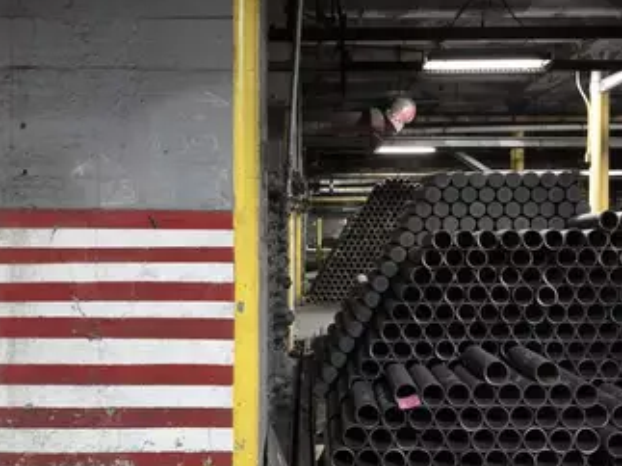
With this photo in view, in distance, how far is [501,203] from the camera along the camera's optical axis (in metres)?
9.03

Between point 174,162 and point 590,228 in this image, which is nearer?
point 174,162

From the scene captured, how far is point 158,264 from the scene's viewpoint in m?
3.94

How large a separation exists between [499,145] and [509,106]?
3.61ft

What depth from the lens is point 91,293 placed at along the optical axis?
12.9 feet

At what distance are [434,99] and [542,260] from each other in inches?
266

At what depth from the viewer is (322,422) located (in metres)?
7.25

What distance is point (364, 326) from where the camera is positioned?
303 inches

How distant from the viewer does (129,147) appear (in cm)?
396

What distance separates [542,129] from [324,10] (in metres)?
8.38

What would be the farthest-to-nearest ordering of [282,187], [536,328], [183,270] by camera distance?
[282,187], [536,328], [183,270]

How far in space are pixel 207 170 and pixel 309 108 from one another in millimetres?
8817

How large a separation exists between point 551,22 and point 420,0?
181 centimetres

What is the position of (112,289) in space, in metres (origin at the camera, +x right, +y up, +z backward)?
(-1.02, -0.29, -3.94)

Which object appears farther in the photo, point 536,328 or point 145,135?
point 536,328

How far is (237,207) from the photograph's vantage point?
3.95 m

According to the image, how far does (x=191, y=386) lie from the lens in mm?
3941

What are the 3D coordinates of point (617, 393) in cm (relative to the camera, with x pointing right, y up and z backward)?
(249, -131, -635)

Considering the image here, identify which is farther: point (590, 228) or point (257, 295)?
point (590, 228)

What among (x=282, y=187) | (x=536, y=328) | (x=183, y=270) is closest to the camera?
(x=183, y=270)

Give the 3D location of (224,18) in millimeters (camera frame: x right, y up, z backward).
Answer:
(-446, 1101, -3925)

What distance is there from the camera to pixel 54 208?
156 inches

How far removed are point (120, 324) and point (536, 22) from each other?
279 inches
